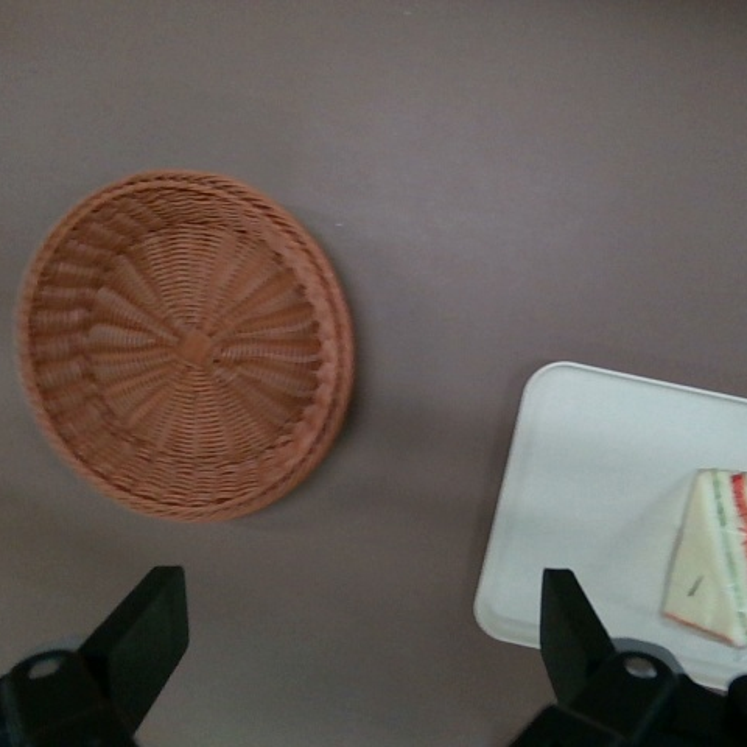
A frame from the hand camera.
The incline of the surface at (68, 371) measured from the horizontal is 53°.
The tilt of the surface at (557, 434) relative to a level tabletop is 1°.
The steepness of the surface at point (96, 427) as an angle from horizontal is 54°.
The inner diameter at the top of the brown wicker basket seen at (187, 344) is 27.3cm.
